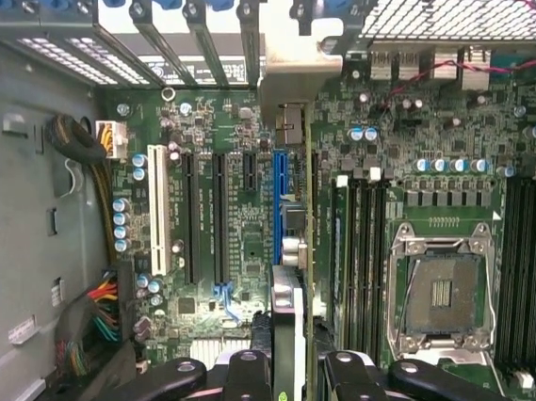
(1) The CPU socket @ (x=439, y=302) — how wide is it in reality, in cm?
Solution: 7.4 centimetres
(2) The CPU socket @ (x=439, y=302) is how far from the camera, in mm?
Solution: 266 millimetres
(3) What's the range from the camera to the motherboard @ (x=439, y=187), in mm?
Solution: 258 millimetres
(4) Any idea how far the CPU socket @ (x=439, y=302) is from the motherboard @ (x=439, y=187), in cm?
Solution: 8.3 centimetres
